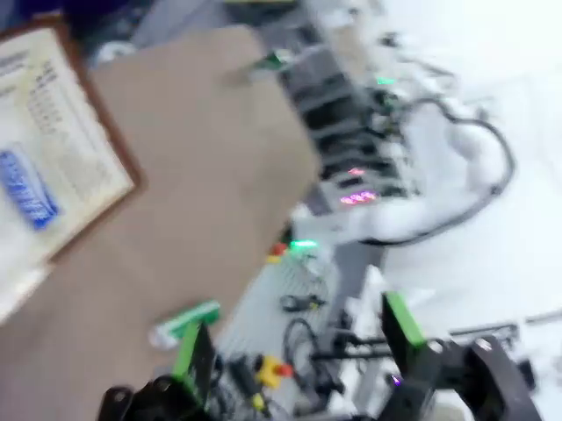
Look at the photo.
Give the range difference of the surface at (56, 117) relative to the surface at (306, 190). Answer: approximately -32.7 in
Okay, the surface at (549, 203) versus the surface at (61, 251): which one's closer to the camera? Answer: the surface at (61, 251)
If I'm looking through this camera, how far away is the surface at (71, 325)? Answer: approximately 15.4 in
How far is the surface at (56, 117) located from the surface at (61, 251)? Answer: approximately 5.8 in
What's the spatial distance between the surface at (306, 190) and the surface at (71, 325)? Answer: approximately 33.6 in
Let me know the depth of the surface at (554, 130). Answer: approximately 131.3 in
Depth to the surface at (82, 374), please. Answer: approximately 15.1 in
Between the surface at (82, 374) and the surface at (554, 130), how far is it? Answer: approximately 214.3 in
